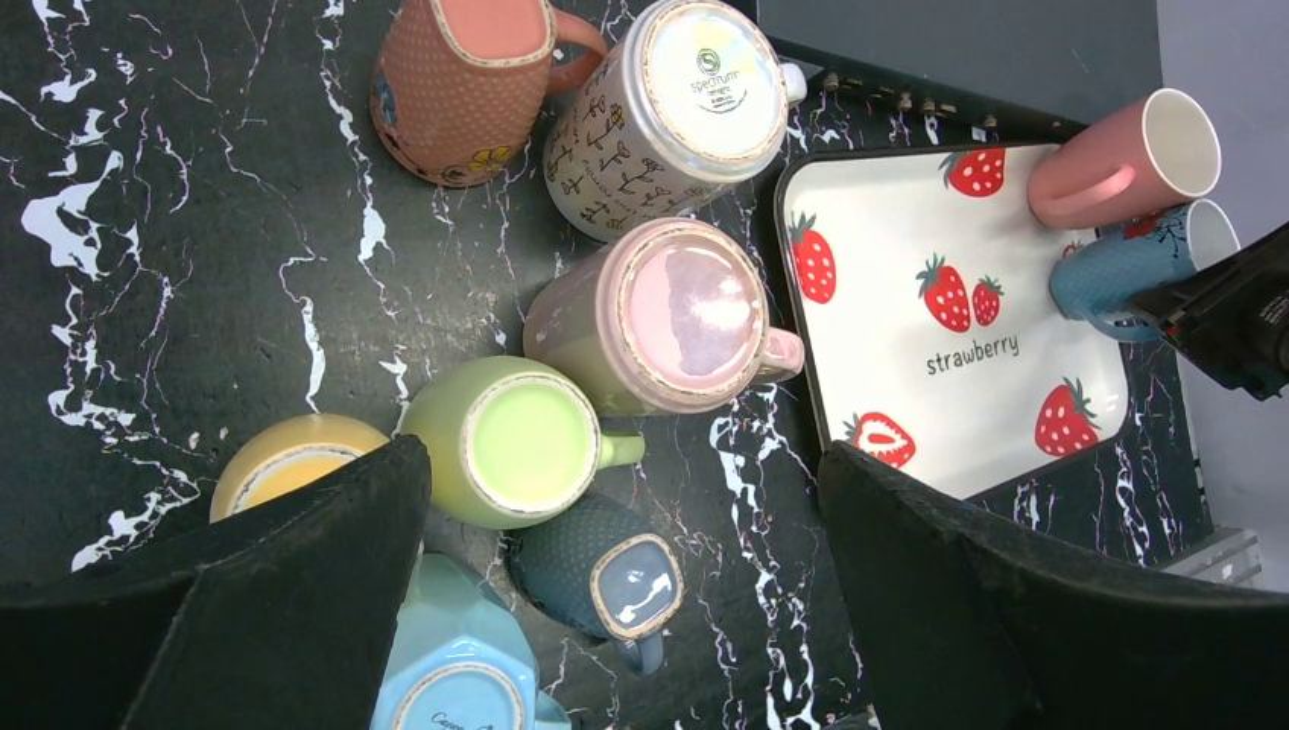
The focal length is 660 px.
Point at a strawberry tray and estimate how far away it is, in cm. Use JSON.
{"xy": [969, 387], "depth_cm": 50.6}
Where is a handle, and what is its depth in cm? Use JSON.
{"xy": [575, 31], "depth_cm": 29.8}
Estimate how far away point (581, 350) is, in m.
0.282
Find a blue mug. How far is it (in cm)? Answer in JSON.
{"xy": [1174, 242], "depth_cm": 46.1}
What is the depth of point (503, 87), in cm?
27.4
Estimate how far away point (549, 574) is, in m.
0.305
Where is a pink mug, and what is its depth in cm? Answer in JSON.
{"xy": [1139, 166], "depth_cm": 45.9}
